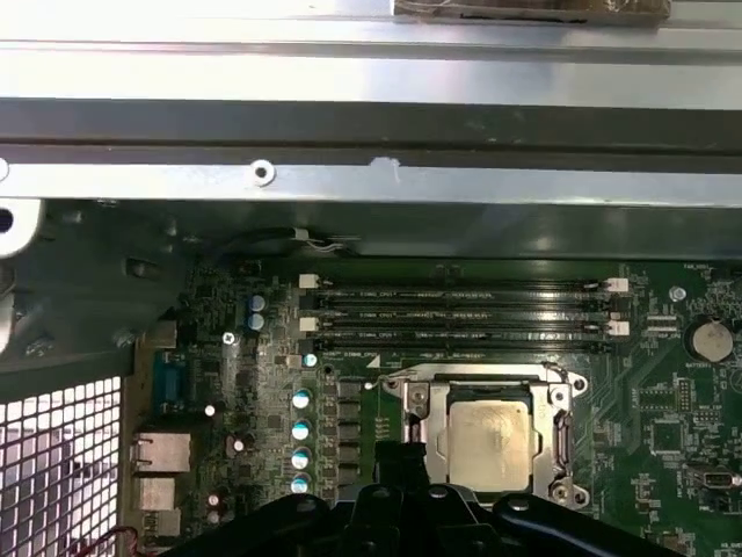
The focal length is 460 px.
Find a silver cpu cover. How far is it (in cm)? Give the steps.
Location: (493, 422)
Endpoints: (405, 437), (572, 435)
Apparent size = √((572 - 405)² + (437 - 435)²) = 167 px
True size ≈ 8.2 cm
Distance from the camera = focal length · true size / apparent size = 460 · 8.2 / 167 = 22.6 cm
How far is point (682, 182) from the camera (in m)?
0.085
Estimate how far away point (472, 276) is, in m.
0.233
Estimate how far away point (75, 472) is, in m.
0.163
